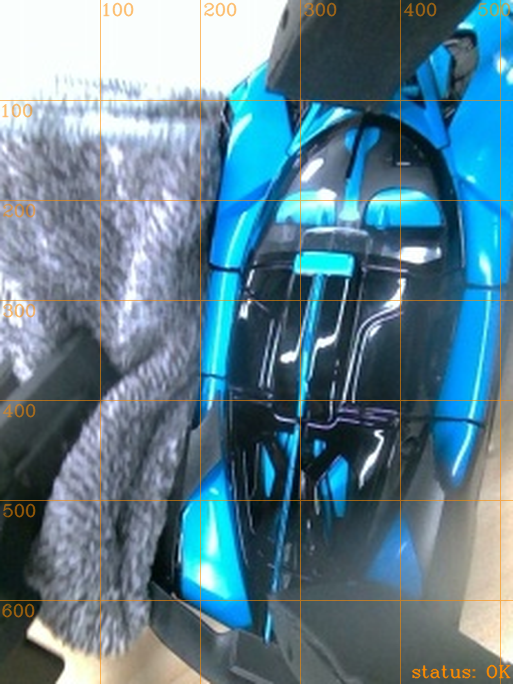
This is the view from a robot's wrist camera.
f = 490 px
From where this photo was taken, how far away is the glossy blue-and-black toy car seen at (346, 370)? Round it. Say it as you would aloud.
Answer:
Nine centimetres.
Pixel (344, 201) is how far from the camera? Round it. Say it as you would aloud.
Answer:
Ten centimetres.
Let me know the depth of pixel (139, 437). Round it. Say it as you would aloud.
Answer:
Eleven centimetres.
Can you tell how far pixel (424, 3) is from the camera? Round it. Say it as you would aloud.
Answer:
Seven centimetres.
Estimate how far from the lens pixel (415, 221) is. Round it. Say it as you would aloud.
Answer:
Nine centimetres.
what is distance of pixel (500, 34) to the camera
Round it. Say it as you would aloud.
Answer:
Nine centimetres.
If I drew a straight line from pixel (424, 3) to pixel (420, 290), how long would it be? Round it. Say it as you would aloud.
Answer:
Four centimetres.
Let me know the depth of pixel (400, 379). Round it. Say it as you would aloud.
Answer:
Nine centimetres.
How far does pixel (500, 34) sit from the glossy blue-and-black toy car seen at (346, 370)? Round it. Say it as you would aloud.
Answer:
Six centimetres.
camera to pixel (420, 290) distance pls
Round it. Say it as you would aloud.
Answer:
Nine centimetres.
